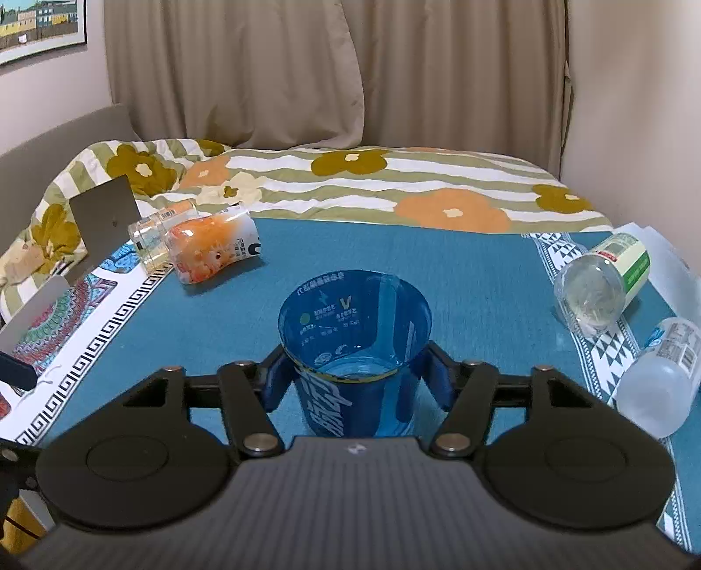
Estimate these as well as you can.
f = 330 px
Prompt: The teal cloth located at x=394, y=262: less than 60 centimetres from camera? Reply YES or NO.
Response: YES.

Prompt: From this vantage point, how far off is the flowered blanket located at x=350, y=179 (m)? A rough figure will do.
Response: 0.97 metres.

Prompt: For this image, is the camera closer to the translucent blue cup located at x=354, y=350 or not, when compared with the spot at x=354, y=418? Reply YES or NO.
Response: NO.

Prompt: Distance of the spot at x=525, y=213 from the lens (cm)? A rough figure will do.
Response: 77 centimetres.

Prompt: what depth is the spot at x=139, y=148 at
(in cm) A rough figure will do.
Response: 109 centimetres.

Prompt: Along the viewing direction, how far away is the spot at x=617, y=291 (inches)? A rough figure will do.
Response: 7 inches.

